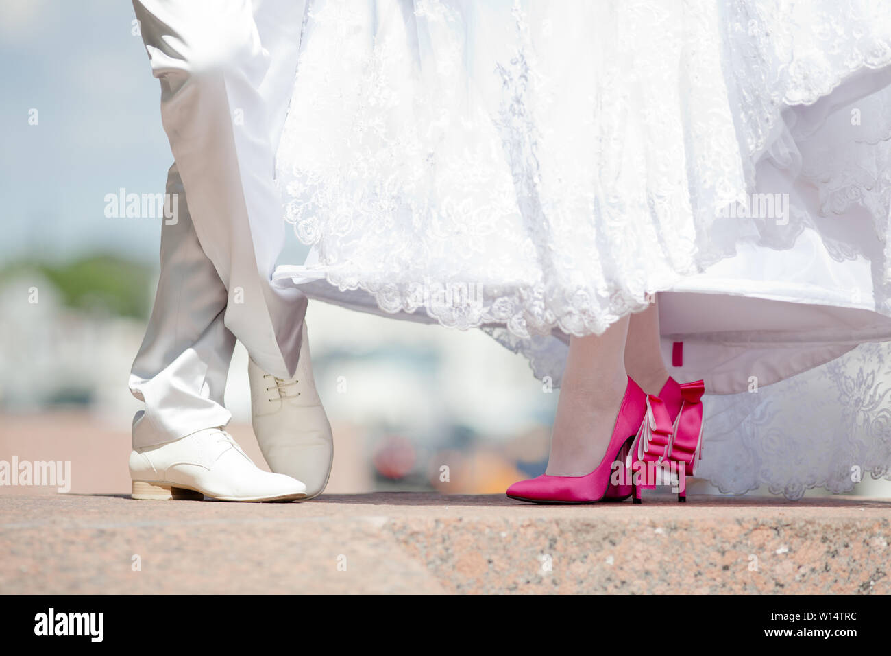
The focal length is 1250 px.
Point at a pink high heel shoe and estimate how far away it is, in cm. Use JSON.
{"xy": [605, 469], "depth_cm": 191.0}
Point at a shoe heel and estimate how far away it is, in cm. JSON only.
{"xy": [162, 492], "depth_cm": 188.5}
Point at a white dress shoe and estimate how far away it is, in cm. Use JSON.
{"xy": [207, 471], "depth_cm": 181.8}
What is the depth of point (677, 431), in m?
2.031
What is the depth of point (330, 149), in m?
1.918
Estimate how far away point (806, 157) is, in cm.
192.5
